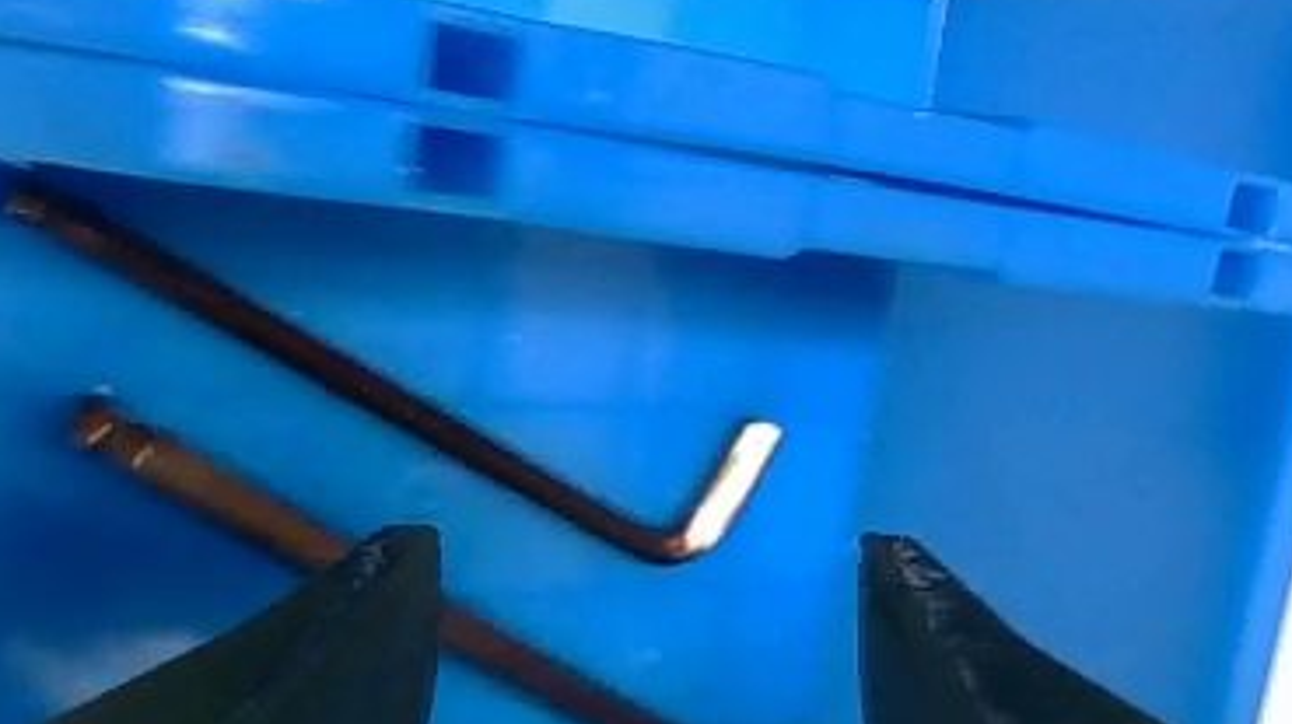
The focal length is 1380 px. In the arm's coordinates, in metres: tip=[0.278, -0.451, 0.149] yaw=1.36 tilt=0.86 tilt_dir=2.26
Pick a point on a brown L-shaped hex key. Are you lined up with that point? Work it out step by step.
Brown L-shaped hex key: pixel (82, 229)
Spot straight below the gripper: (257, 363)
Offset right in the image ≈ -0.028 m
Offset up in the image ≈ 0.027 m
Image right, in the arm's axes = (cos(yaw), sin(yaw)) = (cos(1.36), sin(1.36)) = (0.209, 0.978)
Image up, in the arm's axes = (-sin(yaw), cos(yaw)) = (-0.978, 0.209)
Move = offset right × image right + offset up × image up = -0.028 × (0.209, 0.978) + 0.027 × (-0.978, 0.209) = (-0.032, -0.022) m
Goal = tip + move = (0.278, -0.451) + (-0.032, -0.022) = (0.246, -0.473) m
Distance to move = √((-0.032)² + (-0.022)²) = 0.039 m
Lined up (within 0.02 m)? 0.039 ≥ 0.02, so no
